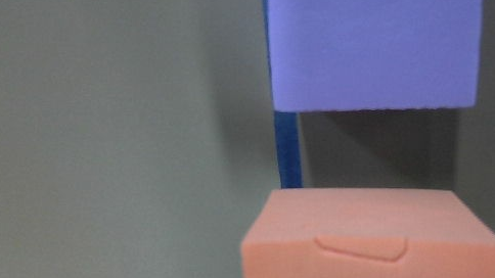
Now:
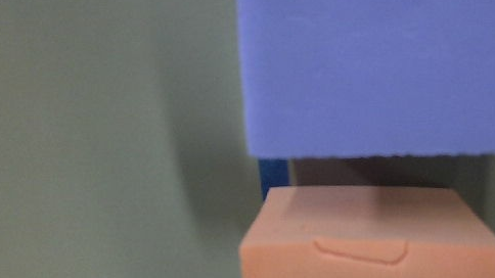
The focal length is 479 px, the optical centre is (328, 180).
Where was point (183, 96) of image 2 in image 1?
[215, 76]
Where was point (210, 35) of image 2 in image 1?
[237, 28]
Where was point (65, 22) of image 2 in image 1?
[123, 17]
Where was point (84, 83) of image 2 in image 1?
[136, 66]
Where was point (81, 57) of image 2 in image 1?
[134, 45]
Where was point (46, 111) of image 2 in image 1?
[104, 89]
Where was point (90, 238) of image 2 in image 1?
[136, 193]
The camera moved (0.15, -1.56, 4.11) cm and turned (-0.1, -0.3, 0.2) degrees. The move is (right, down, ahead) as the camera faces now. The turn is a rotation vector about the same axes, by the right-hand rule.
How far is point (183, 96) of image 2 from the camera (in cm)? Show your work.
Same point in image 1: (215, 76)
Lens distortion: small
With the camera's turn undone = (215, 76) rotated by (0.1, 0.3, -0.2) degrees = (217, 76)
Parallax in x = 217 - 183 = 34 px
Pixels from centre = 217 - 328 = -111 px
Depth = (focal length * move right - pixels from centre * move ahead) / parallax = (479 * 0.15 - (-111) * 4.11) / 34 = (71.85 - (-456.21)) / 34 = 528.06 / 34 = 15.5 cm
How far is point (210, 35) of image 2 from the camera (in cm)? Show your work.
Same point in image 1: (237, 28)
Lens distortion: small
With the camera's turn undone = (237, 28) rotated by (0.1, 0.3, -0.2) degrees = (239, 28)
Parallax in x = 239 - 210 = 29 px
Pixels from centre = 239 - 328 = -89 px
Depth = (focal length * move right - pixels from centre * move ahead) / parallax = (479 * 0.15 - (-89) * 4.11) / 29 = (71.85 - (-365.79)) / 29 = 437.64 / 29 = 15.1 cm
